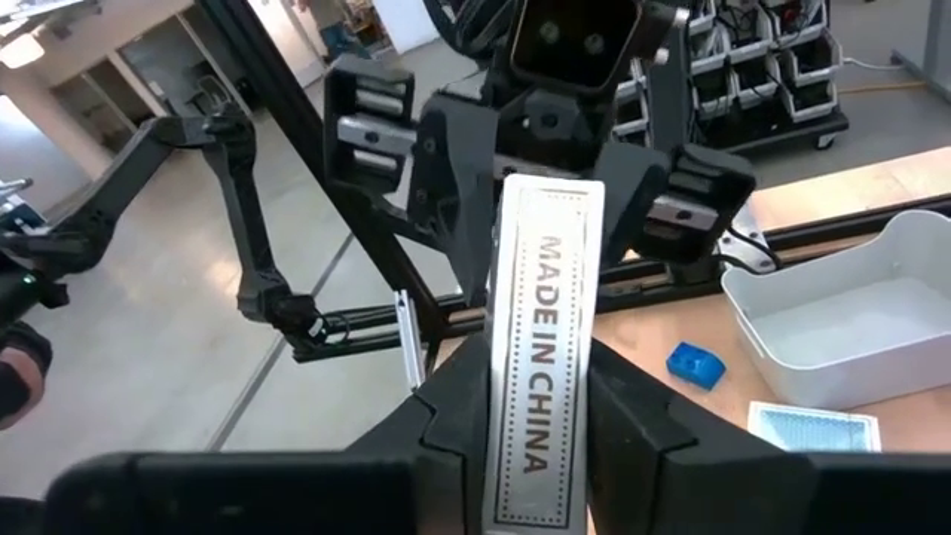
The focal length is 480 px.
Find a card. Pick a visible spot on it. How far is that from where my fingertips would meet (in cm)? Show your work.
Where the fingertips would meet: at (524, 351), depth ≈ 10.9 cm
Card: at (538, 357), depth ≈ 8.6 cm
Ahead = object depth − fingertip depth = 8.6 − 10.9 = -2.3 cm
Right of the fingertips ≈ 0.0 cm
Down from the fingertips ≈ -0.3 cm
Straight-line distance = √(ahead² + right² + down²) = √((-2.3)² + 0.0² + (-0.3)²) = 2.3 cm
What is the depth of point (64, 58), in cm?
416.9
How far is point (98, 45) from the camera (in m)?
4.193
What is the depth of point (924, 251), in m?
0.450
